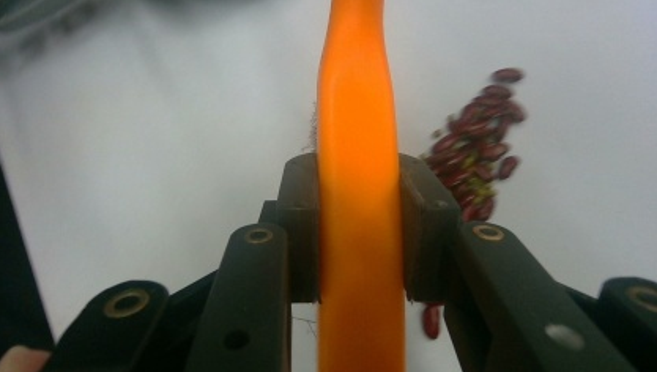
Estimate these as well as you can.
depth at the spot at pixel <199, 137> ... 22 centimeters.
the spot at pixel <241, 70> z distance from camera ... 23 centimeters.
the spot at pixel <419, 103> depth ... 20 centimeters.
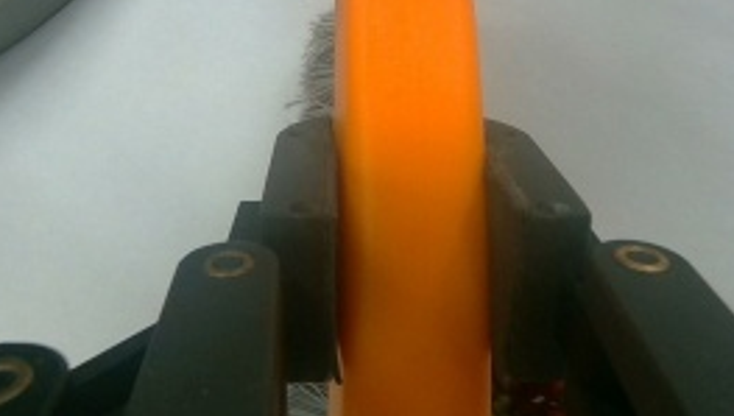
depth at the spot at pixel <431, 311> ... 8 centimeters.
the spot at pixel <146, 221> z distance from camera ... 17 centimeters.
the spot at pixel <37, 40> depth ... 20 centimeters.
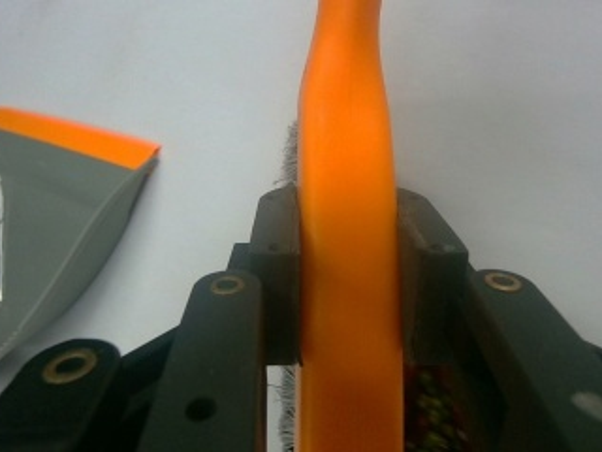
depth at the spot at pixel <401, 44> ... 15 centimeters.
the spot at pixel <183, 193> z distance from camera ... 19 centimeters.
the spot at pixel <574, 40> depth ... 13 centimeters.
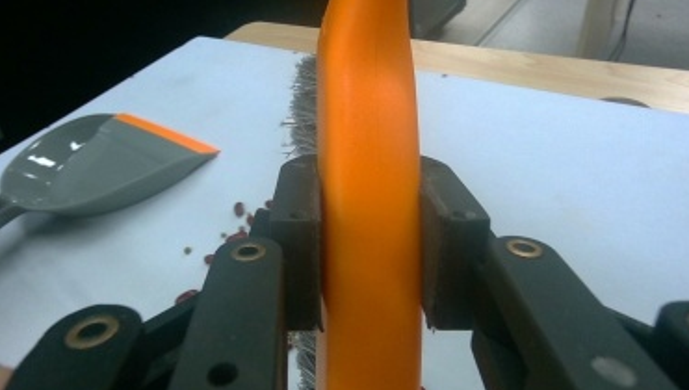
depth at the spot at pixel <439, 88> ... 39 centimeters.
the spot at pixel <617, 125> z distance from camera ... 32 centimeters.
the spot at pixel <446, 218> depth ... 8 centimeters.
